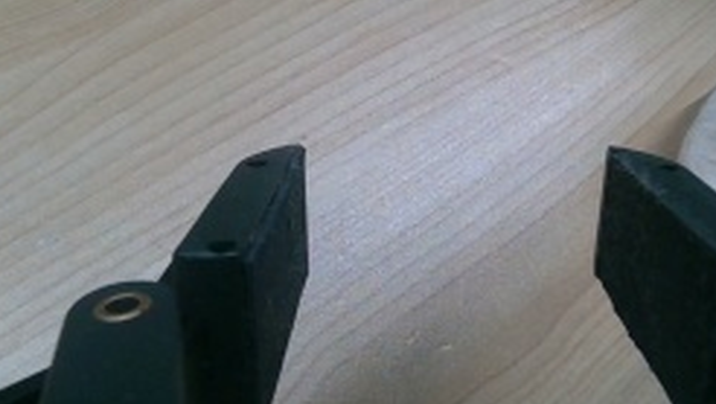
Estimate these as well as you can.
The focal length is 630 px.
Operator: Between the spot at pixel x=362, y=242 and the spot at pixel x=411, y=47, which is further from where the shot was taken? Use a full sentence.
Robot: Checking the spot at pixel x=411, y=47 against the spot at pixel x=362, y=242, the farther from the camera turns out to be the spot at pixel x=411, y=47.
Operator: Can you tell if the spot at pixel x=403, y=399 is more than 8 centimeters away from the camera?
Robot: Yes.
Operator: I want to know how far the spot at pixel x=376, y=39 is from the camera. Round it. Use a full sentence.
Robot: The z-distance from the camera to the spot at pixel x=376, y=39 is 18 centimeters.
